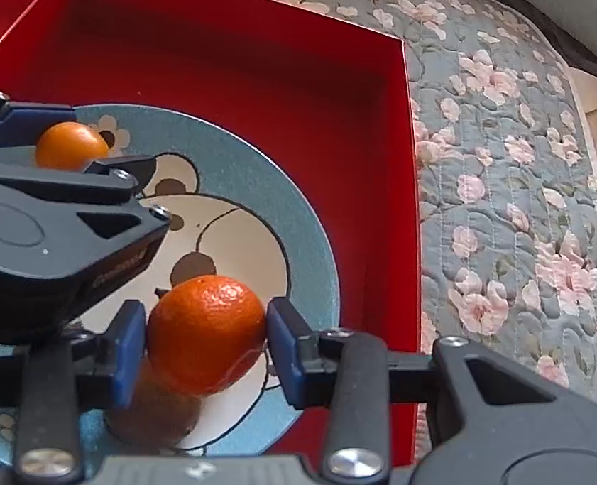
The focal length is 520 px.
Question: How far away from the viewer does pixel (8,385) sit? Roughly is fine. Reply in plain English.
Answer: Around 8 centimetres.

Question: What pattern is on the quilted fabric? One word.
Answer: Floral

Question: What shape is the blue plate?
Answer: The blue plate is round.

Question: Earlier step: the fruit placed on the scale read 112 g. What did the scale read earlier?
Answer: It read 112 g.

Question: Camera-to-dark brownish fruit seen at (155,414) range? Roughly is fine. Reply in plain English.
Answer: I'd say 19 centimetres.

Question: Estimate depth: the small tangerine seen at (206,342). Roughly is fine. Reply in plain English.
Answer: The small tangerine seen at (206,342) sits about 13 centimetres away.

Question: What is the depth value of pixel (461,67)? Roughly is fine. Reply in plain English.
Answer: About 46 centimetres from the camera.

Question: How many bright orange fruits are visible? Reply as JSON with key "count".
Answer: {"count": 2}

